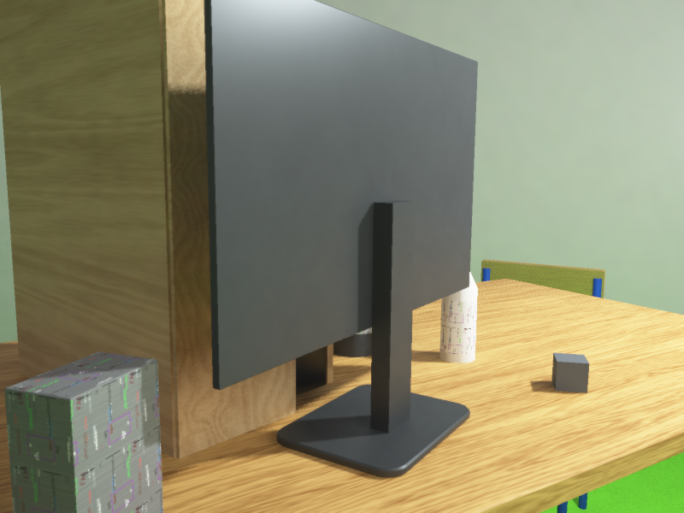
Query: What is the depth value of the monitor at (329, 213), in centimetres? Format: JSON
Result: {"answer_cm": 64.4}
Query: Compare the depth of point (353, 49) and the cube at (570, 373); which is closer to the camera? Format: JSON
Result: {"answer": "point (353, 49)"}
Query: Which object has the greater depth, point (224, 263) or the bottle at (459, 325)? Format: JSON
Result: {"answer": "bottle at (459, 325)"}
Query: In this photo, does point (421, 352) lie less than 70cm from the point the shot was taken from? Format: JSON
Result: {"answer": false}
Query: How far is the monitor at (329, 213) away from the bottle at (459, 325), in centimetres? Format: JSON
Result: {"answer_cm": 46.1}
